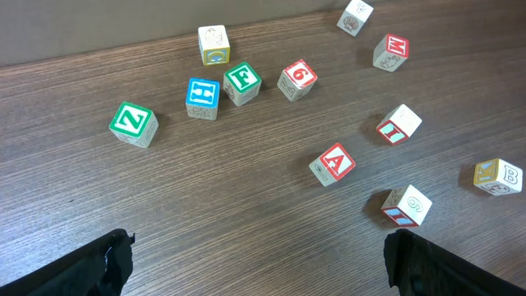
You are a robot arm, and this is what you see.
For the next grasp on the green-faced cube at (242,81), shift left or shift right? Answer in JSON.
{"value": "left"}
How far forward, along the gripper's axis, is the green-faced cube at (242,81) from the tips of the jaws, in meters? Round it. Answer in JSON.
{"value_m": 0.21}
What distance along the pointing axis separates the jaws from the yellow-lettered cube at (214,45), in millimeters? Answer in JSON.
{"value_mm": 239}
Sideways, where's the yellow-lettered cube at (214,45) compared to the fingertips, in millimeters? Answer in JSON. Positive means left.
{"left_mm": 53}
